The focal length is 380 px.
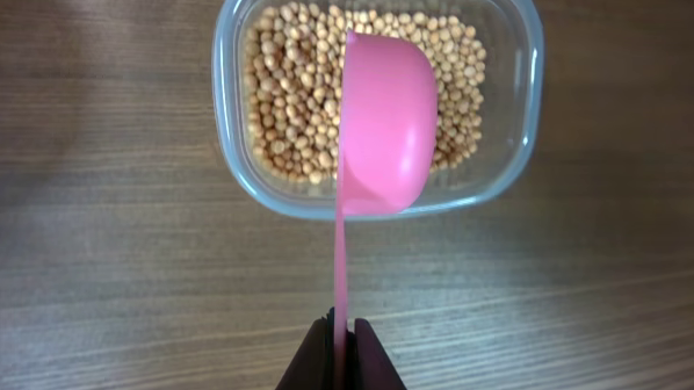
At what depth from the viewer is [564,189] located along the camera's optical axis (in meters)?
0.306

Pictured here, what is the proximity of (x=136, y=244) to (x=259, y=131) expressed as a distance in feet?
0.400

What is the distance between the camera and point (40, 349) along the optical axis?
0.232 m

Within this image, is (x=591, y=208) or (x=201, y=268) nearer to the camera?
(x=201, y=268)

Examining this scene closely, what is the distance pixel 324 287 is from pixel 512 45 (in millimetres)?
192

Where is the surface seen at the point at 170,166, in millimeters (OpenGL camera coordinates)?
(-108, 17, -227)

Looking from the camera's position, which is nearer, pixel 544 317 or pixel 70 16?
pixel 70 16

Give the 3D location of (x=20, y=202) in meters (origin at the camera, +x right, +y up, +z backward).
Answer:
(-0.188, -0.004, -0.211)

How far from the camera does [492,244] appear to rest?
0.984 feet

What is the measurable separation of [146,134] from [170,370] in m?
0.162

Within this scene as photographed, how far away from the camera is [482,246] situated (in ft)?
0.978

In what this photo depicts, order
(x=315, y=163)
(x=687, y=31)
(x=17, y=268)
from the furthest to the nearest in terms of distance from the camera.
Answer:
(x=687, y=31)
(x=17, y=268)
(x=315, y=163)

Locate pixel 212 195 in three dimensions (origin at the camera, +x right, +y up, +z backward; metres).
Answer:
(-0.085, 0.000, -0.238)

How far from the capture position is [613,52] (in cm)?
28.9

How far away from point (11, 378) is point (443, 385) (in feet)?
1.021

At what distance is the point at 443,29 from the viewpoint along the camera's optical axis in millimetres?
213

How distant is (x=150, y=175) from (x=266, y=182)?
0.095 meters

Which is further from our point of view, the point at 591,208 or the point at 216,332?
the point at 591,208

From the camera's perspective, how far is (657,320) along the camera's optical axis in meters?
0.369

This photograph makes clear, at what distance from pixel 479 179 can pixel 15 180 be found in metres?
0.261

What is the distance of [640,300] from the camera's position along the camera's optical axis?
356mm

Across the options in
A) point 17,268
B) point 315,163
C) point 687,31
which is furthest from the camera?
point 687,31

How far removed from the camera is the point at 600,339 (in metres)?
0.355
